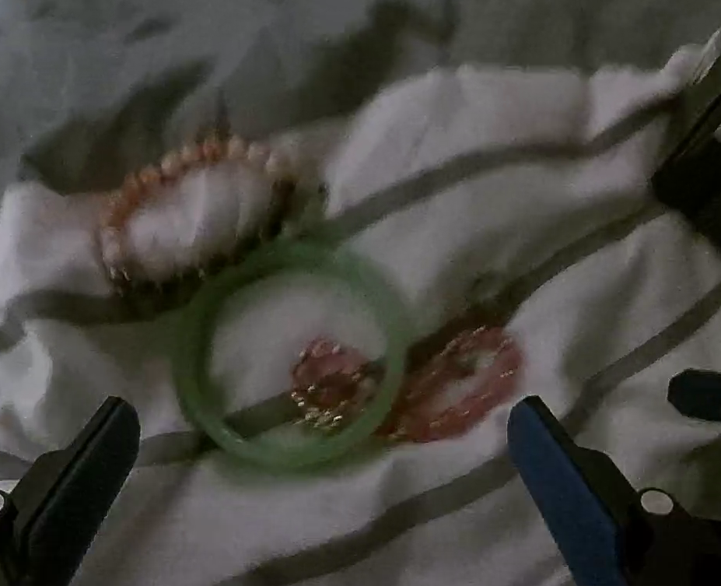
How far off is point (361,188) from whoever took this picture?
167 mm.

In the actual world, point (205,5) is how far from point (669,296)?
268 mm.

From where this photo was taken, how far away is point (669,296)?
173 mm.

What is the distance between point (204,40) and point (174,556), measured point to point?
209 mm.

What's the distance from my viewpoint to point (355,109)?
180 mm.

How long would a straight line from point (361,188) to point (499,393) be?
84 mm.

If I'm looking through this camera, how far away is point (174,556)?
108 mm.

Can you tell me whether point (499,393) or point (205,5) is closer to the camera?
Point (499,393).

